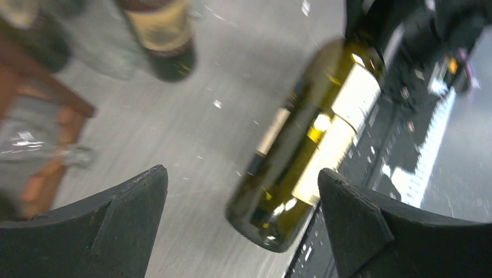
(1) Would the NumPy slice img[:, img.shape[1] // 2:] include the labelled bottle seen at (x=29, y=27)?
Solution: No.
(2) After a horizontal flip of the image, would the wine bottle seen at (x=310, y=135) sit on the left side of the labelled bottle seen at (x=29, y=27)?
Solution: Yes.
